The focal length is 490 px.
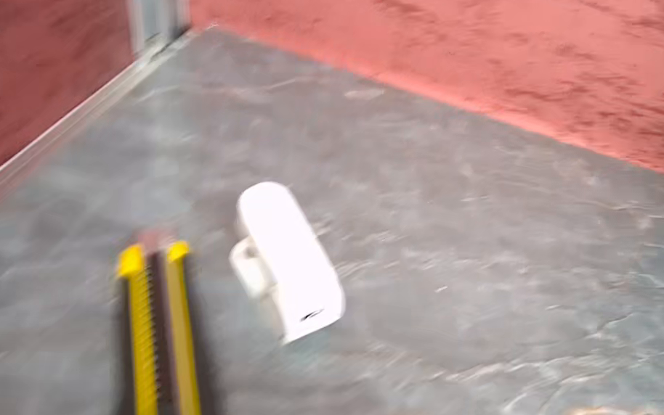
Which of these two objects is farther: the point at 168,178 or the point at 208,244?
the point at 168,178

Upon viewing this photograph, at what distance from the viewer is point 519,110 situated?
1.488 ft

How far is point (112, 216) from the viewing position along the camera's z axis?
10.57 inches

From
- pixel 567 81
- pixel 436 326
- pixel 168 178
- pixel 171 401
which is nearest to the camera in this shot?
pixel 171 401

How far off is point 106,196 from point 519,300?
0.787 feet

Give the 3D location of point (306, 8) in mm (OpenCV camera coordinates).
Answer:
(-20, -160, 457)

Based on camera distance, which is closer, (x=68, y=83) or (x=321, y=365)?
(x=321, y=365)

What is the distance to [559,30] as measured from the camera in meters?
0.412

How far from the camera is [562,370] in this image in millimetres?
243

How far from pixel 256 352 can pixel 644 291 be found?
253 millimetres

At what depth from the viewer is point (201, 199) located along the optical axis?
0.291 m

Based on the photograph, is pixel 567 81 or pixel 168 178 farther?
pixel 567 81

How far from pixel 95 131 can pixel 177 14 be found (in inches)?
7.54

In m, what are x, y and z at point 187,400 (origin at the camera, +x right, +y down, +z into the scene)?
(-0.053, 0.068, 0.178)

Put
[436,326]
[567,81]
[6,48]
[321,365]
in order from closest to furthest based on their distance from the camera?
1. [321,365]
2. [436,326]
3. [6,48]
4. [567,81]

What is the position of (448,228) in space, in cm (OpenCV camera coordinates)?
(7.6, 1.4, 31.4)

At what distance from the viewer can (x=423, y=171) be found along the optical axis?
35.6cm

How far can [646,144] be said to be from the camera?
0.440 metres

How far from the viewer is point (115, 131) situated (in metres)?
0.325

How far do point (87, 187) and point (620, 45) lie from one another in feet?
1.333

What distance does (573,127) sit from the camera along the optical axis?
0.448 metres

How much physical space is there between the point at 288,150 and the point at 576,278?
8.08 inches

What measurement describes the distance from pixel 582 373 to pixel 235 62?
332 millimetres
